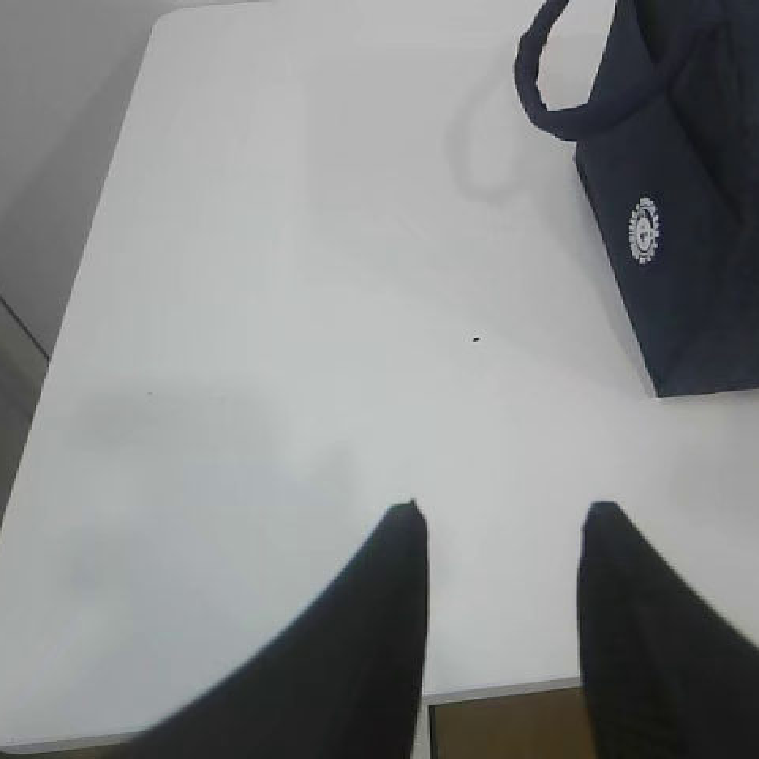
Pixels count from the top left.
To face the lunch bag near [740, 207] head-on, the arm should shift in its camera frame up.
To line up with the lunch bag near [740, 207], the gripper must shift right.
